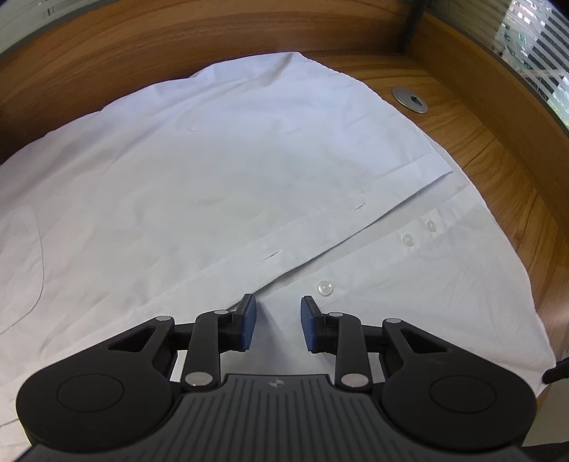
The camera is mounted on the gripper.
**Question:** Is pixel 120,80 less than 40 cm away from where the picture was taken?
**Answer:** yep

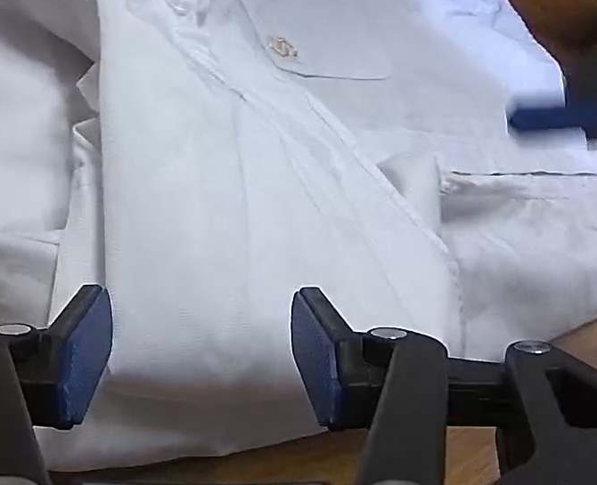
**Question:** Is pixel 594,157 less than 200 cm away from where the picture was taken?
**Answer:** yep

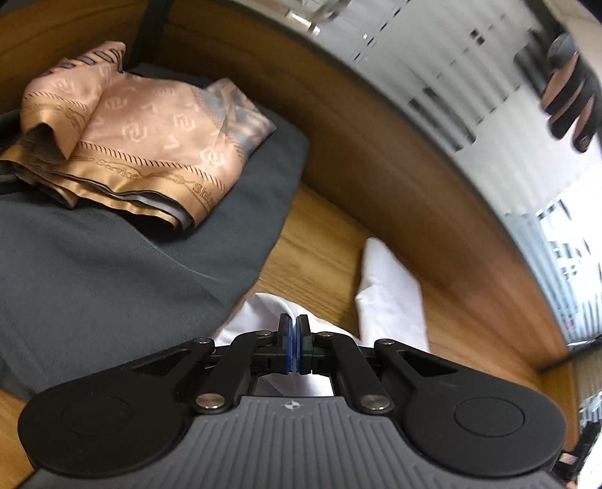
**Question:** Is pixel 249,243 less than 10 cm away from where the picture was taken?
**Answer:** nope

